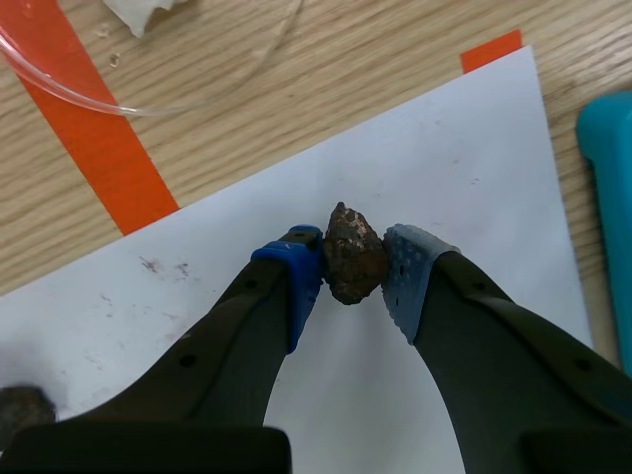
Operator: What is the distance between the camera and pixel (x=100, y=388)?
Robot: about 14.1 cm
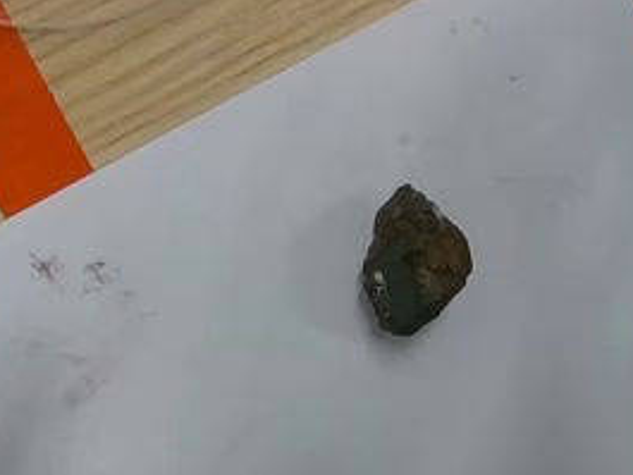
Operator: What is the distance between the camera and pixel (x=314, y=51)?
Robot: about 19.4 cm
